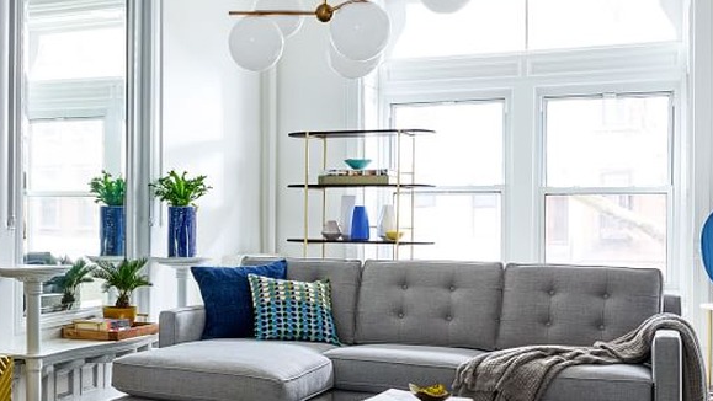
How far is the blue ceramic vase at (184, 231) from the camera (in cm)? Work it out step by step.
Opposite edges: (182, 205), (182, 258)
Physical size ~ 27.4 cm
Size in pixels = 258 - 205 = 53 px
Focal length ~ 940 px
Depth = focal length * physical size / size in pixels = 940 * 27.4 / 53 = 486.0 cm
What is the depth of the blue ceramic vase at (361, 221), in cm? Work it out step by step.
Opposite edges: (359, 205), (359, 242)
Physical size ~ 22.5 cm
Size in pixels = 242 - 205 = 37 px
Depth = focal length * physical size / size in pixels = 940 * 22.5 / 37 = 571.6 cm
